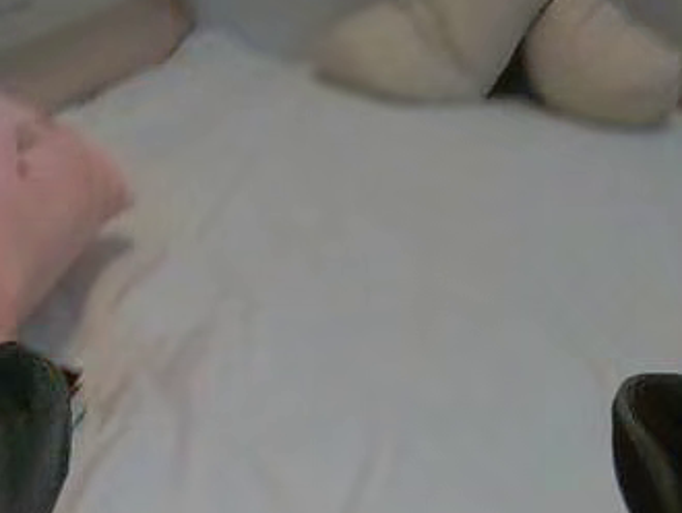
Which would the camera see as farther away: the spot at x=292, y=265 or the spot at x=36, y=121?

spot at x=292, y=265

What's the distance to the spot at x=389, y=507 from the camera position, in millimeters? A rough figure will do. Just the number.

410

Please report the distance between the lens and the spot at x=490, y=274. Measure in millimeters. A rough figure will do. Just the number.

678

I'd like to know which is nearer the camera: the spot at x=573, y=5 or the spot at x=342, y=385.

spot at x=342, y=385

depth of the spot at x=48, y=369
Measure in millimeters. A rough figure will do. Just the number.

99

